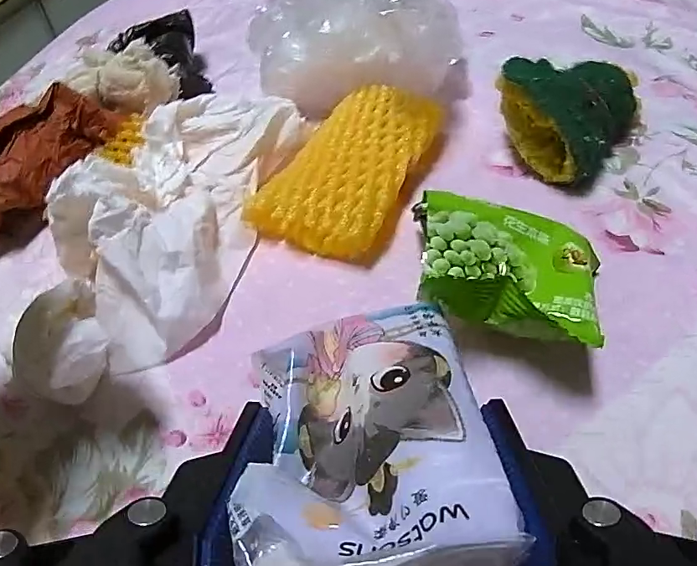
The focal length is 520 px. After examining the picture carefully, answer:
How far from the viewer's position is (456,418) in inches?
3.64

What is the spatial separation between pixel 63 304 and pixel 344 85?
0.453 feet

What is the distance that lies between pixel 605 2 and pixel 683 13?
0.062 meters

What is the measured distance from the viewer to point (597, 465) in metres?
0.108

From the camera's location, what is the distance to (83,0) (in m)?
0.784

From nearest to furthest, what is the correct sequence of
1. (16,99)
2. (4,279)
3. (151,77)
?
1. (4,279)
2. (151,77)
3. (16,99)

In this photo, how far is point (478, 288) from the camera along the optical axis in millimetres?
121

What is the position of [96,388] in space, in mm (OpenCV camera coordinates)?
(-82, 34, 150)

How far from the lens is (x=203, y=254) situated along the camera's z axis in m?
0.163

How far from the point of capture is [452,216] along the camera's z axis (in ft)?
0.425

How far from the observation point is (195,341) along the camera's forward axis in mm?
157

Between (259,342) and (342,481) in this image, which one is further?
(259,342)

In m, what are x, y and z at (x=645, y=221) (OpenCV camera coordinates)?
(0.102, -0.022, 0.156)

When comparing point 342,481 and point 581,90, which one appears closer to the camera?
point 342,481

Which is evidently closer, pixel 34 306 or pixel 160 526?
pixel 160 526

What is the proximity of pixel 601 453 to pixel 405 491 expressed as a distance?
5.9 cm

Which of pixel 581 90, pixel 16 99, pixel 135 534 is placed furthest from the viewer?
pixel 16 99

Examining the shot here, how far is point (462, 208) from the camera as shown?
0.131m

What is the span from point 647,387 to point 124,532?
0.125 meters

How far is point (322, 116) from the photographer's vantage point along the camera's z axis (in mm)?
224

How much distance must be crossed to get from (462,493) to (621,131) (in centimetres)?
16.7

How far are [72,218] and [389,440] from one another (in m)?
0.131

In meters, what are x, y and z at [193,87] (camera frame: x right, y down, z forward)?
(-0.085, -0.107, 0.260)
